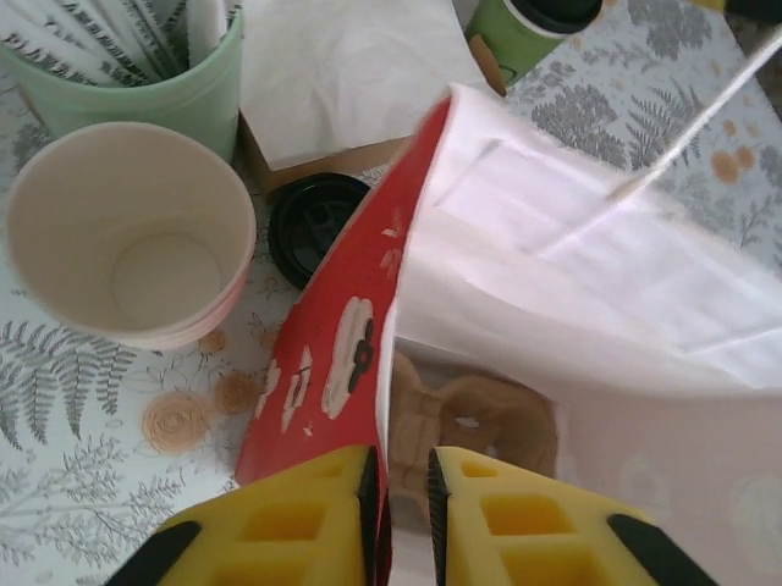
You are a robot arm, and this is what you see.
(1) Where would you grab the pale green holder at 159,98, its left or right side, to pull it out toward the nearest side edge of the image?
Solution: left
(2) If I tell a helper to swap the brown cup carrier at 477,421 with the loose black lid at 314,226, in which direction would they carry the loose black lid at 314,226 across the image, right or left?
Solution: right
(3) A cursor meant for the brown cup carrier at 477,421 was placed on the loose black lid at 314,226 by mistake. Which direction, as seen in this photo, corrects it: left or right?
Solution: right
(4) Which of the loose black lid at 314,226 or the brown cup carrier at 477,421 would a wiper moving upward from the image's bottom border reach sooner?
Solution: the brown cup carrier
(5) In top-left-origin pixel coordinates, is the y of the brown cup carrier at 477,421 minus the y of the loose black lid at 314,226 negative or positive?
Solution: positive
